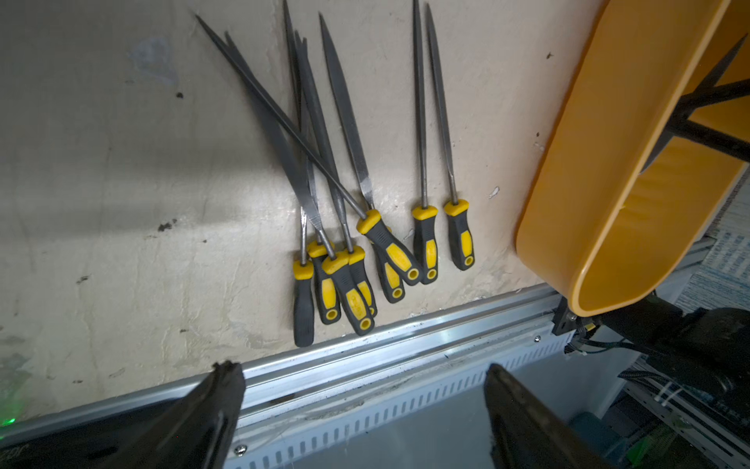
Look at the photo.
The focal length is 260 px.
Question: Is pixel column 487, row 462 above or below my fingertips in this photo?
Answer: Below.

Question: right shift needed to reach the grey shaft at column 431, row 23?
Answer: Yes

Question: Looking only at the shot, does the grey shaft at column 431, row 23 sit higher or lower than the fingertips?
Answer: Higher.

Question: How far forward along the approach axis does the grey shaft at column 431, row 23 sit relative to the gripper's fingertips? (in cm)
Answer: About 11.0cm.

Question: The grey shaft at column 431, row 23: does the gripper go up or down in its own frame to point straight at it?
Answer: Up.

